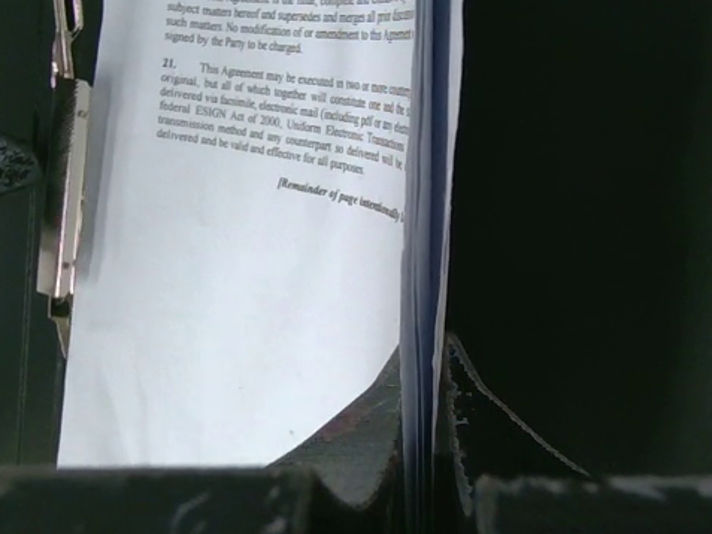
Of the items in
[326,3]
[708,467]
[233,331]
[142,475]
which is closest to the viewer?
[142,475]

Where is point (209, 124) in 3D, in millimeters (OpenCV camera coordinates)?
(-42, -42, 195)

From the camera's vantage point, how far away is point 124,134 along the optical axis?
212mm

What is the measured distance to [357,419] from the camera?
9.5 centimetres

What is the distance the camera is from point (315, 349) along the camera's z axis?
18.4 centimetres

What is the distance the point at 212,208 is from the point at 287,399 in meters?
0.060

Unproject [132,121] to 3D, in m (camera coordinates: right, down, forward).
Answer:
(-0.068, -0.045, 0.210)

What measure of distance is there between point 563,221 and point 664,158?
0.029 meters

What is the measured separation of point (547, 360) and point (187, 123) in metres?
0.125

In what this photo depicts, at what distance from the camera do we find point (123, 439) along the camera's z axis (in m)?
0.232

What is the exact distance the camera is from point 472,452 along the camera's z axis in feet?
0.265

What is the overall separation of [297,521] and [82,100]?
205mm

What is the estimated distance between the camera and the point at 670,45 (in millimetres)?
141

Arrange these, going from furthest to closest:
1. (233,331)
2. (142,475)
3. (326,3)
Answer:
(233,331) > (326,3) > (142,475)

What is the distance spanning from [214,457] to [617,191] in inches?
5.76

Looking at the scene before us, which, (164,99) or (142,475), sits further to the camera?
(164,99)

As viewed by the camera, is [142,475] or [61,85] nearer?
[142,475]

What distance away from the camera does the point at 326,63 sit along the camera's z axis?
0.563 ft

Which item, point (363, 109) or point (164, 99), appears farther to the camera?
point (164, 99)

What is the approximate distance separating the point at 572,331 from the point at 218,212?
0.107m

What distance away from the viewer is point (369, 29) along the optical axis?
6.35 inches

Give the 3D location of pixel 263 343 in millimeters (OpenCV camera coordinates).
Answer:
(-26, 22, 194)

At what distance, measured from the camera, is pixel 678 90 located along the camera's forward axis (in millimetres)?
141
